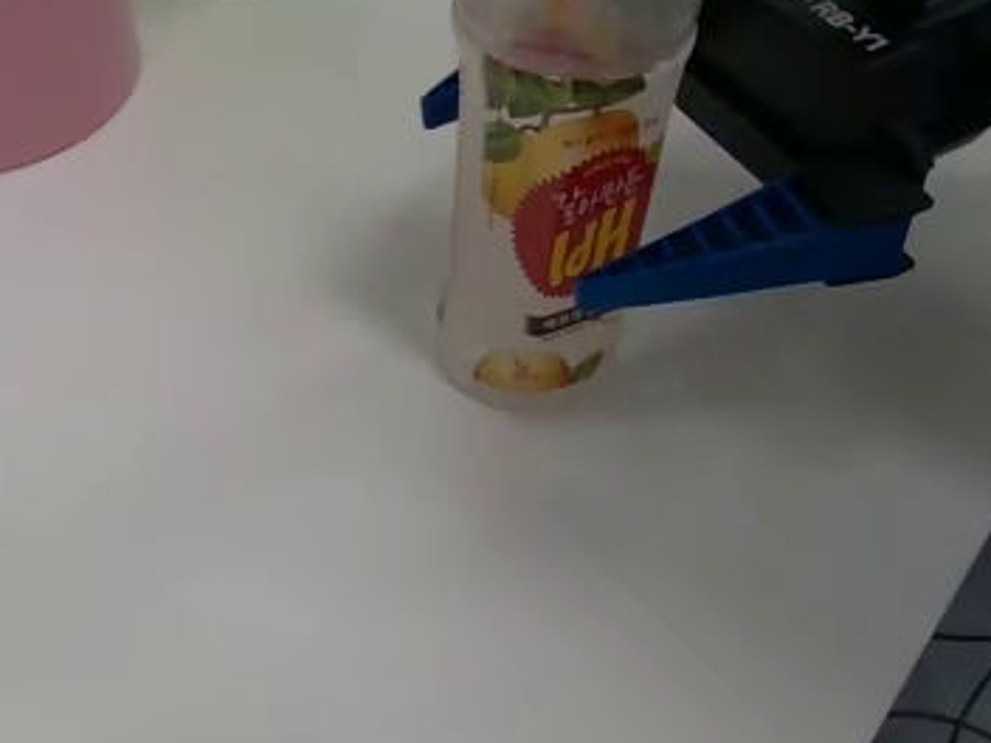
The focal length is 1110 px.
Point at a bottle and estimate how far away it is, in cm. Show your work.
Location: (561, 136)
Edges: (460, 55), (682, 65)
Span in the image = √((682 − 460)² + (65 − 55)²) = 222 px
Physical span ≈ 5.9 cm
Depth = focal length × physical span ÷ span in the image = 1110 × 5.9 ÷ 222 = 29.5 cm
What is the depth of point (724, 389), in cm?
40.1
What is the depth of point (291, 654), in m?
0.345
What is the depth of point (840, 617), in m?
0.341
